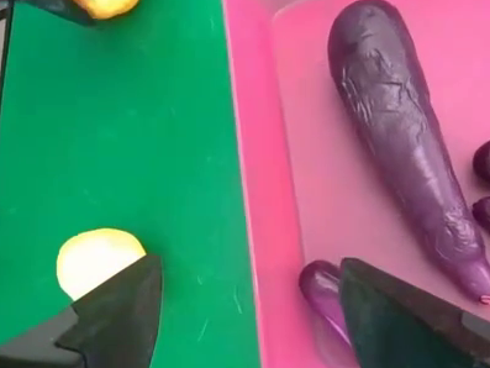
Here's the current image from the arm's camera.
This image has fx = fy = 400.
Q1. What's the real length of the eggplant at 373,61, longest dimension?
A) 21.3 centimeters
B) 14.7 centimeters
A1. B

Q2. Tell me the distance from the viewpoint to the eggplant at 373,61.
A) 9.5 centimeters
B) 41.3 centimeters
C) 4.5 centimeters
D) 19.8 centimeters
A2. D

